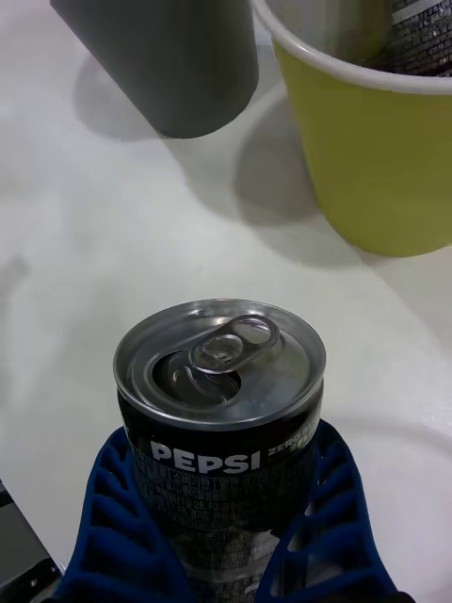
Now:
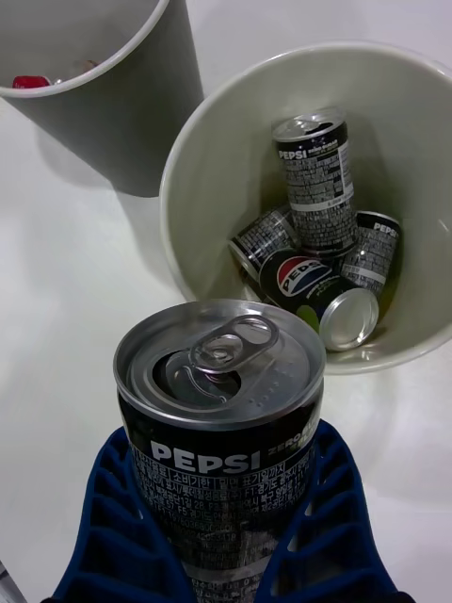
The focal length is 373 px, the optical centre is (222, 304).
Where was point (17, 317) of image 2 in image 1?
[63, 284]
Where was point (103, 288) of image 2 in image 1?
[155, 236]
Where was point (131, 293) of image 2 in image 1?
[188, 234]
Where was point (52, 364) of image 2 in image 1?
[105, 327]
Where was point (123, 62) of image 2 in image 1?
out of view
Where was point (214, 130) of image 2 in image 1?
out of view
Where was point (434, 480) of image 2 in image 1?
out of view
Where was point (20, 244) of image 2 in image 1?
[62, 209]
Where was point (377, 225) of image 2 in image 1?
out of view
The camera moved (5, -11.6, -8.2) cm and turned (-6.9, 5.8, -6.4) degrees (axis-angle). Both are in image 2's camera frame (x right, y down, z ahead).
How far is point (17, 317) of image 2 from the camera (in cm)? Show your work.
In image 1: (63, 284)
Lens distortion: small
Without the rotation = (63, 284) rotated by (6.9, -5.8, 6.4) degrees = (19, 215)
Shift in y = 215 − 317 = -102 px
Pixels from centre = 215 − 304 = -89 px
Depth = (focal length × move down − pixels from centre × move ahead) / shift = (373 × (-11.6) − (-89) × (-8.2)) / (-102) = (-4326.8 − 729.8) / (-102) = -5056.6 / (-102) = 49.6 cm
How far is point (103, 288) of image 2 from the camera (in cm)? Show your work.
In image 1: (155, 236)
Lens distortion: small
Without the rotation = (155, 236) rotated by (6.9, -5.8, 6.4) degrees = (124, 176)
Shift in y = 176 − 288 = -112 px
Pixels from centre = 176 − 304 = -128 px
Depth = (focal length × move down − pixels from centre × move ahead) / shift = (373 × (-11.6) − (-128) × (-8.2)) / (-112) = (-4326.8 − 1049.6) / (-112) = -5376.4 / (-112) = 48.0 cm
